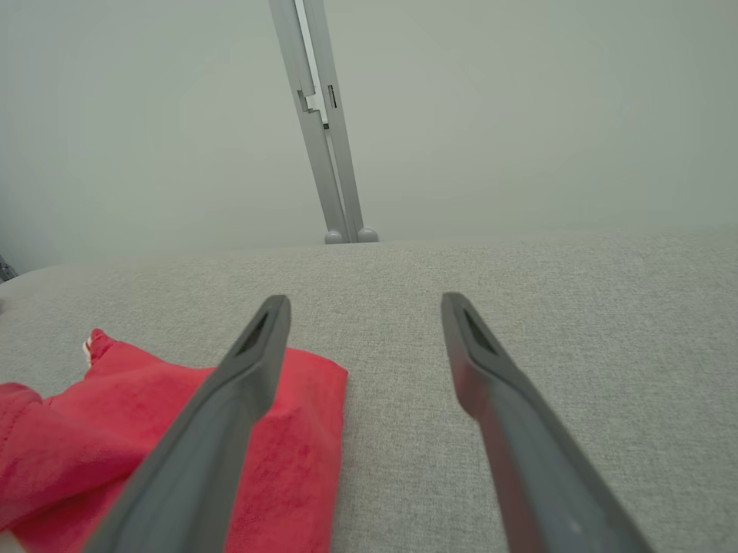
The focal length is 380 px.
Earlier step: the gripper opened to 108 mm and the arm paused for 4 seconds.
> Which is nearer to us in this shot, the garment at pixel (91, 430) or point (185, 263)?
the garment at pixel (91, 430)
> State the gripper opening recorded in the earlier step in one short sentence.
The gripper opened to 108 mm.
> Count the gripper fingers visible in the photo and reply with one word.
Two
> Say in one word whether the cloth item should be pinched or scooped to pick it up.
Pinched
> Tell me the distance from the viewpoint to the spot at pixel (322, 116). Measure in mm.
around 656 millimeters
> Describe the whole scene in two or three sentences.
A piece of red fabric lies crumpled on a grey, textured surface at the lower left. Two dark grey gripper fingers reach in from the bottom of the view. Behind the surface is a plain pale wall or panel with a slanted metallic frame piece near the top.
